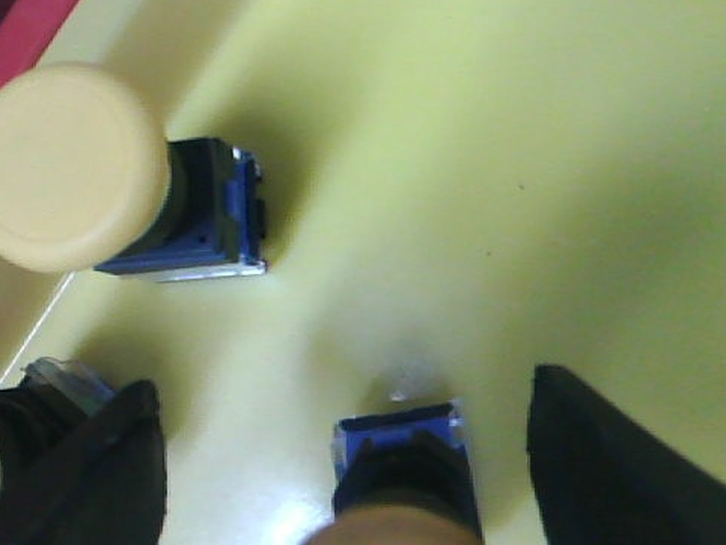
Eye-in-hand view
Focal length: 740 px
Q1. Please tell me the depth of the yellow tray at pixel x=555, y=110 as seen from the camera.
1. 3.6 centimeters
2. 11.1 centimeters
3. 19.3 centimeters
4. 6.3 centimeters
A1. 3

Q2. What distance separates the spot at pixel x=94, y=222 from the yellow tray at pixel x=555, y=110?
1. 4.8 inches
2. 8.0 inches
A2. 1

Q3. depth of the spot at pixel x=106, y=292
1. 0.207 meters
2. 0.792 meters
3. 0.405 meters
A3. 1

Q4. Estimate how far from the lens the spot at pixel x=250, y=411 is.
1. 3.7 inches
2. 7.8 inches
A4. 2

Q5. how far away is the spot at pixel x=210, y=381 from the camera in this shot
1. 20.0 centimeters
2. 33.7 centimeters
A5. 1

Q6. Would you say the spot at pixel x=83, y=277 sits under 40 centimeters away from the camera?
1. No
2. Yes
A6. 2

